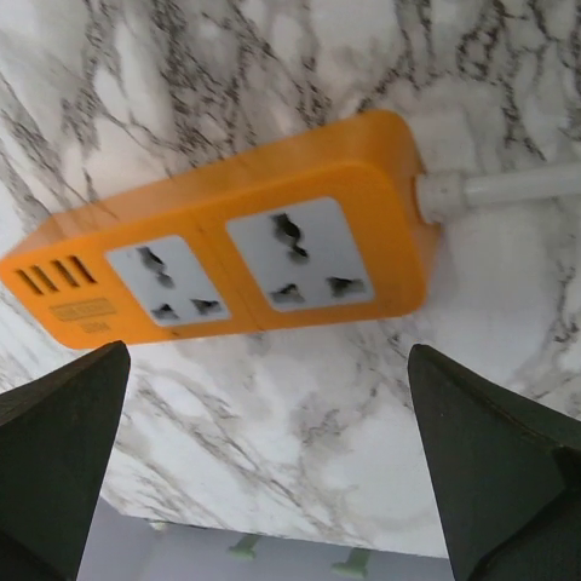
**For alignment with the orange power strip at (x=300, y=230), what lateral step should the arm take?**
Right by 0.010 m.

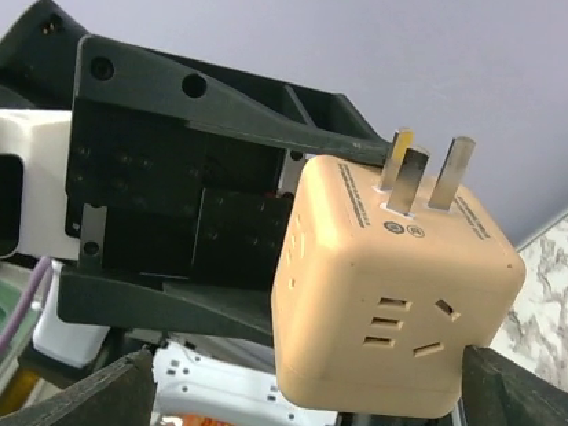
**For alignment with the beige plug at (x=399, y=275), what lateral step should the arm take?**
Right by 0.022 m.

